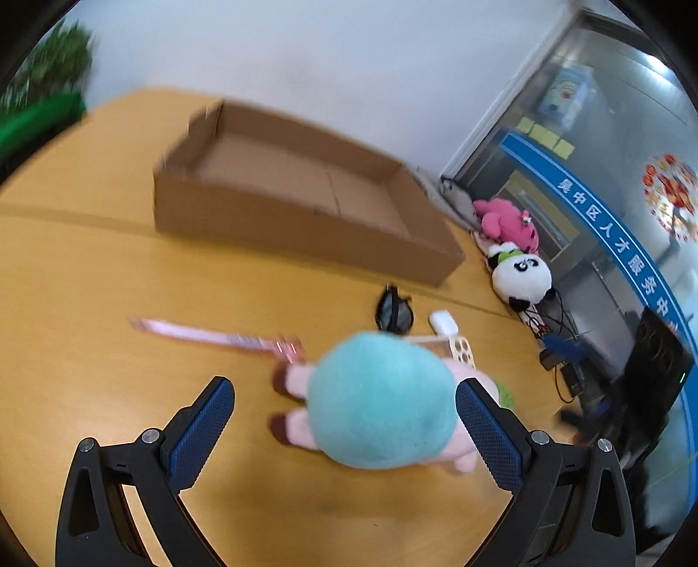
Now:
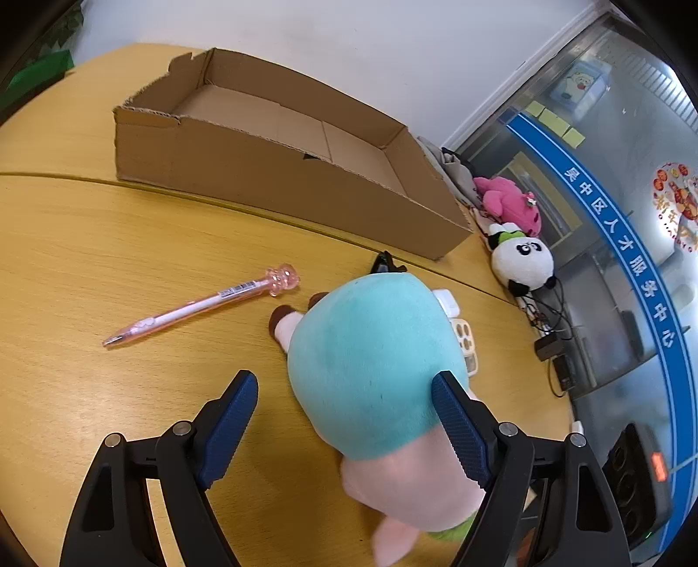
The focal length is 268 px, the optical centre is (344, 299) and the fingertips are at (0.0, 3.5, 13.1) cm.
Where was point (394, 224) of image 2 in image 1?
[396, 260]
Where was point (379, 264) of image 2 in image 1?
[386, 296]
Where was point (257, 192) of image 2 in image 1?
[276, 239]
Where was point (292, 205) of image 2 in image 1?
[307, 250]
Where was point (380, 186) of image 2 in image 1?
[381, 232]
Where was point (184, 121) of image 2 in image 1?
[215, 187]
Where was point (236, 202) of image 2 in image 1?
[259, 244]
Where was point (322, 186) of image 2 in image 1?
[332, 235]
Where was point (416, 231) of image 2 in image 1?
[416, 264]
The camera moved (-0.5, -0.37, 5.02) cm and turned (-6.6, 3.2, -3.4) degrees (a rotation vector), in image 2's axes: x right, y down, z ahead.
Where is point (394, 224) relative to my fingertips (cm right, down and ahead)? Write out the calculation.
In image 1: (396, 260)
Lens distortion: small
With the camera's turn undone = (396, 260) rotated by (6.6, -3.2, 3.4) degrees = (385, 231)
Shift in x = 385 - 394 = -9 px, too small to triangulate
Depth ≈ 30.4 cm
Right of the camera ≈ 5.8 cm
Down from the camera ≈ -8.9 cm
From the fingertips = (right, down, depth) - fingertips = (5.8, -8.9, 30.4) - (0.0, 3.5, 13.1) = (5.8, -12.4, 17.3) cm
Between the fingers? no
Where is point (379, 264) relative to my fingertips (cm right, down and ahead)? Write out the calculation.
In image 1: (386, 296)
Lens distortion: small
With the camera's turn undone = (386, 296) rotated by (6.6, -3.2, 3.4) degrees = (372, 267)
Shift in x = 372 - 379 = -7 px, too small to triangulate
Depth ≈ 28.2 cm
Right of the camera = (x - centre x) * depth / focal length = (379 - 344) * 28.2 / 268 = 3.7 cm
Down from the camera = (y - centre y) * depth / focal length = (264 - 299) * 28.2 / 268 = -3.7 cm
From the fingertips = (right, down, depth) - fingertips = (3.7, -3.7, 28.2) - (0.0, 3.5, 13.1) = (3.7, -7.2, 15.1) cm
Between the fingers? no
